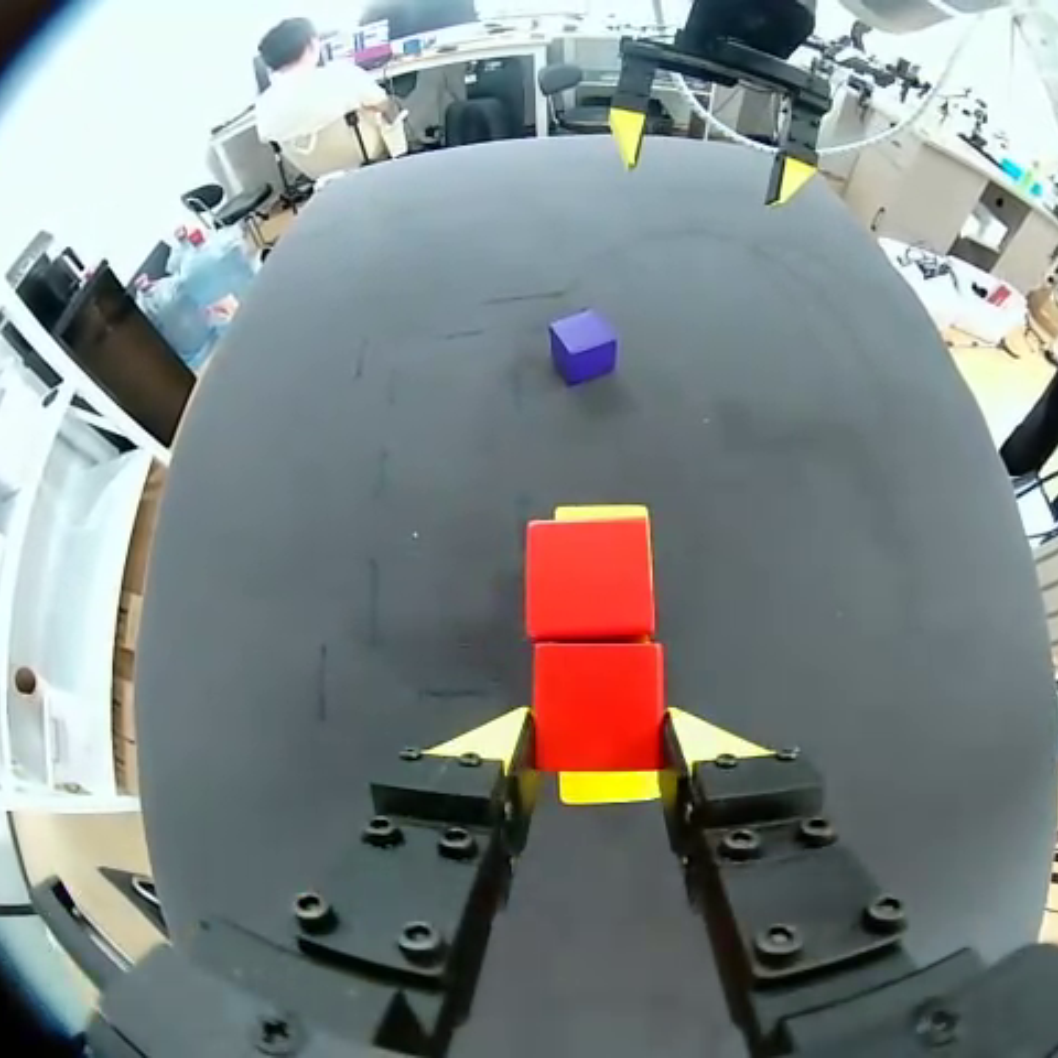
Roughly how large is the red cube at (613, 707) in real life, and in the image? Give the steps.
True span ≈ 3.0 cm
Opposite edges: (532, 707), (664, 707)
Apparent span = 664 − 532 = 132 px
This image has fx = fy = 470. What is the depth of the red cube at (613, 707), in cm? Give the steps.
Distance from the camera = focal length × true span ÷ apparent span = 470 × 3.0 ÷ 132 = 10.7 cm
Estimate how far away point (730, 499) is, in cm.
25.7
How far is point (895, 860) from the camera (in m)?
0.181
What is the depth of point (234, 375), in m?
0.287
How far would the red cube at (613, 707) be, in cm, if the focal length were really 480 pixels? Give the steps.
Distance from the camera = focal length × true span ÷ apparent span = 480 × 3.0 ÷ 132 = 10.9 cm
